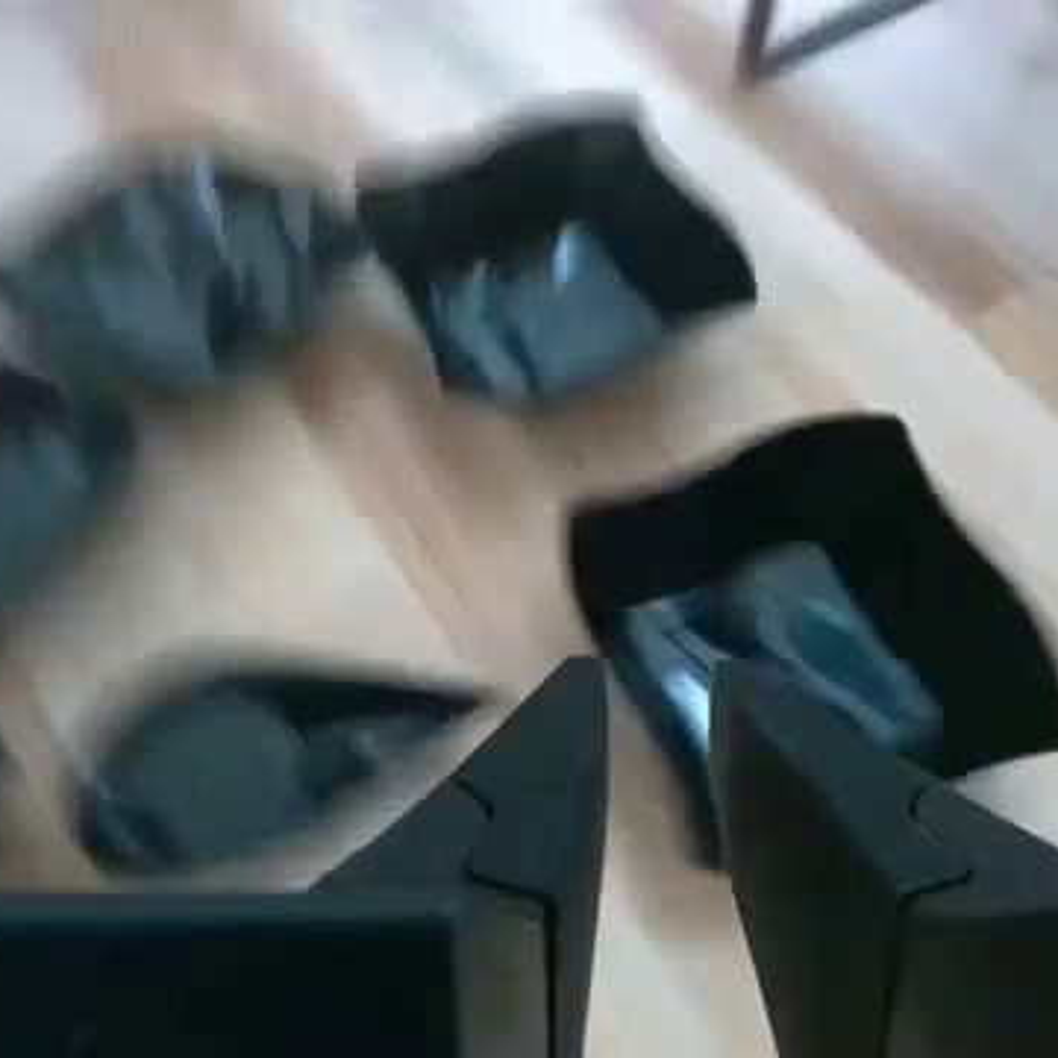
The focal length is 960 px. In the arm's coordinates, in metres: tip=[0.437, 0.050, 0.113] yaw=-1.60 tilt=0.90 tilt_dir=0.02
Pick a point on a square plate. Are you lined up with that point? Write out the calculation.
Square plate: at (821, 615)
Where the gripper would land if lowered straight down: (645, 879)
Error right in the picture ≈ 0.040 m
Error up in the picture ≈ 0.051 m
Picture right, in the arm's axes = (cos(yaw), sin(yaw)) = (cos(-1.60), sin(-1.60)) = (-0.029, -1.000)
Picture up, in the arm's axes = (-sin(yaw), cos(yaw)) = (1.000, -0.029)
Move = error right × picture right + error up × picture up = 0.040 × (-0.029, -1.000) + 0.051 × (1.000, -0.029) = (0.050, -0.041) m
Target = tip + move = (0.437, 0.050) + (0.050, -0.041) = (0.487, 0.009) m
Distance to move = √(0.050² + (-0.041)²) = 0.065 m
Lined up (within 0.02 m)? 0.065 ≥ 0.02, so no
